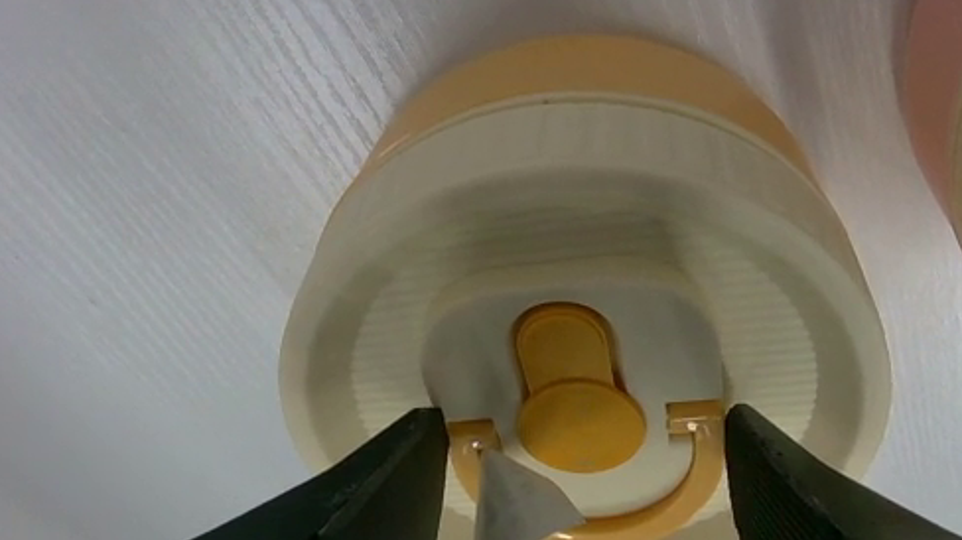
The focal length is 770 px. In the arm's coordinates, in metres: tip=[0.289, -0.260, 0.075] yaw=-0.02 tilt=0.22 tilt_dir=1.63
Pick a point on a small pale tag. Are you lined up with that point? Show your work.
Small pale tag: at (521, 507)
Spot straight below the gripper: (578, 419)
Gap right in the image ≈ -0.009 m
Gap up in the image ≈ -0.001 m
Image right, in the arm's axes = (cos(yaw), sin(yaw)) = (cos(-0.02), sin(-0.02)) = (1.000, -0.020)
Image up, in the arm's axes = (-sin(yaw), cos(yaw)) = (0.020, 1.000)
Move = gap right × image right + gap up × image up = -0.009 × (1.000, -0.020) + (-0.001) × (0.020, 1.000) = (-0.009, -0.001) m
Target = tip + move = (0.289, -0.260) + (-0.009, -0.001) = (0.280, -0.261) m
Distance to move = √((-0.009)² + (-0.001)²) = 0.009 m
Lined up (within 0.02 m)? 0.009 < 0.02, so yes
